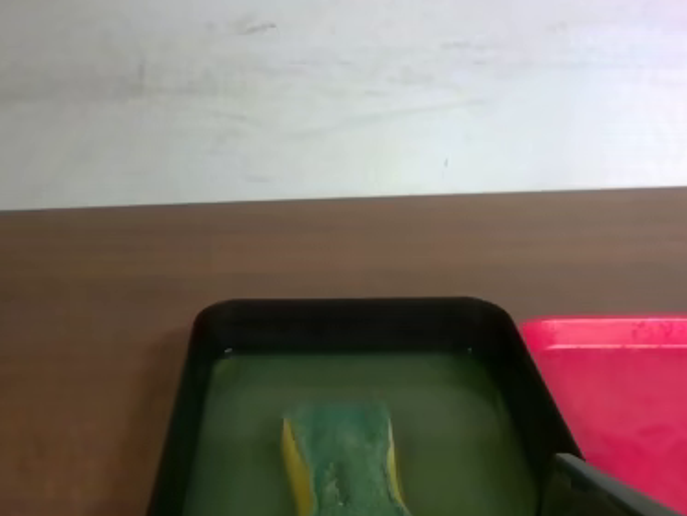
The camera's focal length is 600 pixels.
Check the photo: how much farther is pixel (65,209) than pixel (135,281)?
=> 4.9 in
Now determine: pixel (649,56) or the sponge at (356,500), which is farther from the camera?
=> pixel (649,56)
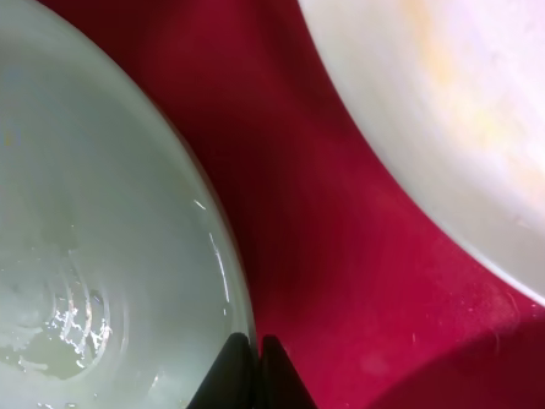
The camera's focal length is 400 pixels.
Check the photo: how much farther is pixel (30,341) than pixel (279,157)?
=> 1.2 in
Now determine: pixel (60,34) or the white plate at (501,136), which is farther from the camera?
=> pixel (60,34)
